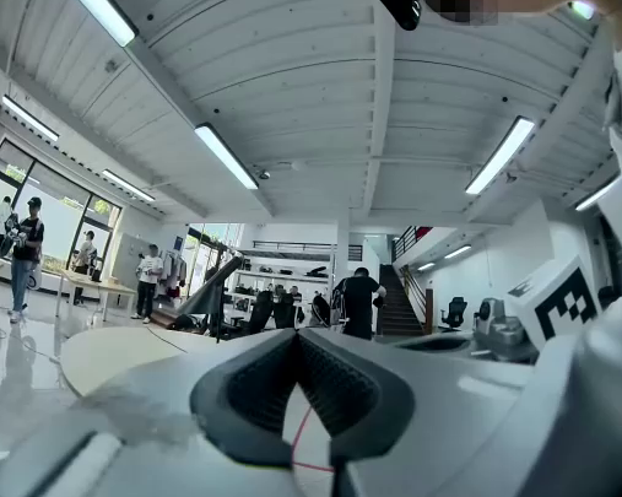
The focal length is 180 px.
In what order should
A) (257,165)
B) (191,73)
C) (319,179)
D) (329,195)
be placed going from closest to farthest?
(191,73), (257,165), (319,179), (329,195)

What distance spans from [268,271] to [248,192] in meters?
1.327

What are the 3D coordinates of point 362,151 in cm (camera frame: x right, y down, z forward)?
(56.6, -101.6, 179.6)

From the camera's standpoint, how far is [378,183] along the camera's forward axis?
91.02 inches

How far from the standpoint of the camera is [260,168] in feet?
6.935

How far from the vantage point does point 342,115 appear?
1.390m

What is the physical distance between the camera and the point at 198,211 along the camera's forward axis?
10.660 feet

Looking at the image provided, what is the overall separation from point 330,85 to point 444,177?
1.815m

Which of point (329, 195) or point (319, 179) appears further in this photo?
point (329, 195)

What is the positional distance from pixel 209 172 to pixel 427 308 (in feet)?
16.673

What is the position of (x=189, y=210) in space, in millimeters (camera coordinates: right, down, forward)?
(-2413, -739, 3163)

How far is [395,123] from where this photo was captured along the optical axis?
1389 mm

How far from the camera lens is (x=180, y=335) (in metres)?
0.870

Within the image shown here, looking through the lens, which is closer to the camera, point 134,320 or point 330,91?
point 330,91

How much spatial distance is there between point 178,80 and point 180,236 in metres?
3.958

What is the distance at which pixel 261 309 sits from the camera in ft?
6.439

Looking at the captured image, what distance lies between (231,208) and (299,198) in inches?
57.83

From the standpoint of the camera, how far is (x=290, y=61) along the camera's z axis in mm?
931

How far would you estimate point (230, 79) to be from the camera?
3.345ft

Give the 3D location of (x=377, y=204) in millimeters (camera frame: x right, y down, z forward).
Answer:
(1057, -685, 2829)

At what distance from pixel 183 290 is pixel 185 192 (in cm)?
292.1

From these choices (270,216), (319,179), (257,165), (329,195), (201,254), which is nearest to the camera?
(257,165)

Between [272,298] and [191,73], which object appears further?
[272,298]
